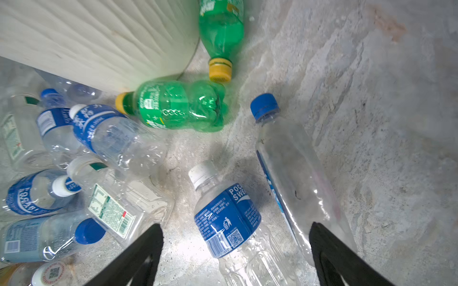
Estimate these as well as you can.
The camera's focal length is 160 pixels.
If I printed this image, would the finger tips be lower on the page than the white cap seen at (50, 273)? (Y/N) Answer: N.
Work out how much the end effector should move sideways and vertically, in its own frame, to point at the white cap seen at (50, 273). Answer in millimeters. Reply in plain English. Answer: The sideways and vertical offset from the gripper's axis to the white cap seen at (50, 273) is 272 mm to the left and 184 mm down.
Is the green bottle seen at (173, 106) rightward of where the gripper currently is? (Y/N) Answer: N
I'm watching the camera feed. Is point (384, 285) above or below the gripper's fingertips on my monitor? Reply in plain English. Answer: In the image, point (384, 285) is below the gripper's fingertips.
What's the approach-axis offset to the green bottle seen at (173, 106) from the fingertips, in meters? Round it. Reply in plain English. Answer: In the gripper's forward direction, the gap from the tips to the green bottle seen at (173, 106) measures 0.13 m.
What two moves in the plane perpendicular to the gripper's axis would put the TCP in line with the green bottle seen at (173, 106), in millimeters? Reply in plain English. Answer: In the gripper's own frame, pointing the fingers straight at the green bottle seen at (173, 106) calls for a shift of 71 mm to the left and 36 mm up.
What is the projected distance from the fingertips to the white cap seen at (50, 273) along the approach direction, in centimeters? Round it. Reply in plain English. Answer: The approach depth from the fingertips to the white cap seen at (50, 273) is about 7 cm.
